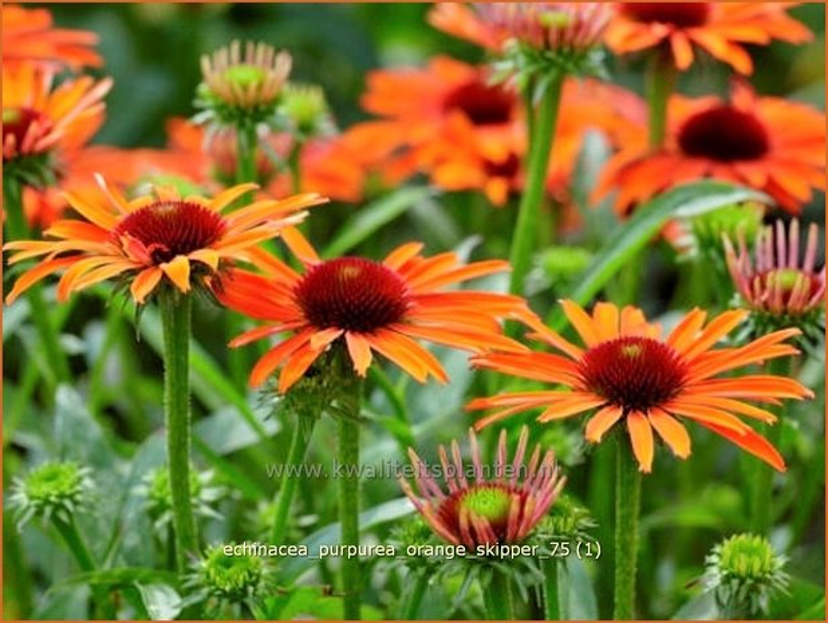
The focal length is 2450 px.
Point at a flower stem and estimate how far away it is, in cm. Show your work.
Position in the image: (177, 418)
Edges: (172, 292), (182, 568)
Apparent size = √((182 - 172)² + (568 - 292)²) = 276 px
Real size ≈ 6.5 cm
Depth = focal length · real size / apparent size = 2450 · 6.5 / 276 = 57.7 cm
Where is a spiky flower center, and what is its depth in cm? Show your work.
Position in the image: (353, 295)
Edges: (295, 292), (407, 298)
Apparent size = √((407 - 295)² + (298 - 292)²) = 112 px
Real size ≈ 2.7 cm
Depth = focal length · real size / apparent size = 2450 · 2.7 / 112 = 59.1 cm
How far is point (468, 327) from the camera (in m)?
0.576
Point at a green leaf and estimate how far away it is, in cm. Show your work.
Position in the image: (649, 229)
Edges: (547, 318), (729, 184)
Apparent size = √((729 - 547)² + (318 - 184)²) = 226 px
Real size ≈ 6.1 cm
Depth = focal length · real size / apparent size = 2450 · 6.1 / 226 = 66.1 cm
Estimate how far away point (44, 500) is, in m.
0.610
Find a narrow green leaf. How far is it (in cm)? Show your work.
Position in the image: (374, 219)
Edges: (322, 253), (429, 188)
Apparent size = √((429 - 322)² + (253 - 188)²) = 125 px
Real size ≈ 4.0 cm
Depth = focal length · real size / apparent size = 2450 · 4.0 / 125 = 78.4 cm
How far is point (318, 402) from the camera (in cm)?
56.6
